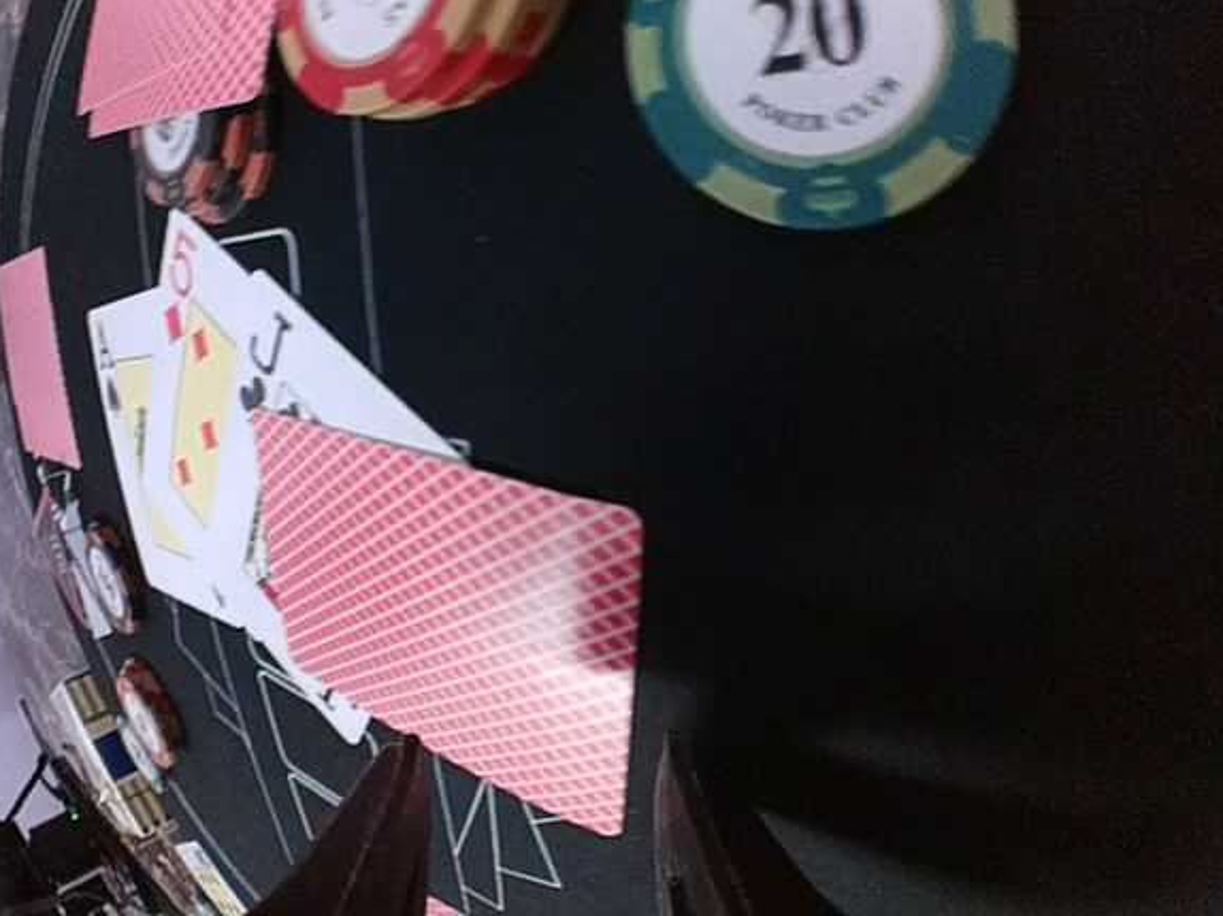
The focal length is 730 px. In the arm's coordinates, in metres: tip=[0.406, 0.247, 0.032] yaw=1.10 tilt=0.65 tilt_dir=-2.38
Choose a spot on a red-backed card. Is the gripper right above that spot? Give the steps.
Red-backed card: pixel (463, 597)
Spot straight below the gripper: (597, 725)
Error right in the image: about -0.026 m
Error up in the image: about 0.015 m
Image right, in the arm's axes = (cos(yaw), sin(yaw)) = (cos(1.10), sin(1.10)) = (0.454, 0.891)
Image up, in the arm's axes = (-sin(yaw), cos(yaw)) = (-0.891, 0.454)
Move = error right * image right + error up * image up = -0.026 * (0.454, 0.891) + 0.015 * (-0.891, 0.454) = (-0.025, -0.016) m
Goal = tip + move = (0.406, 0.247) + (-0.025, -0.016) = (0.381, 0.231) m
Distance to move = sqrt((-0.025)^2 + (-0.016)^2) = 0.030 m
Lined up (within 0.02 m)? 0.030 >= 0.02, so no
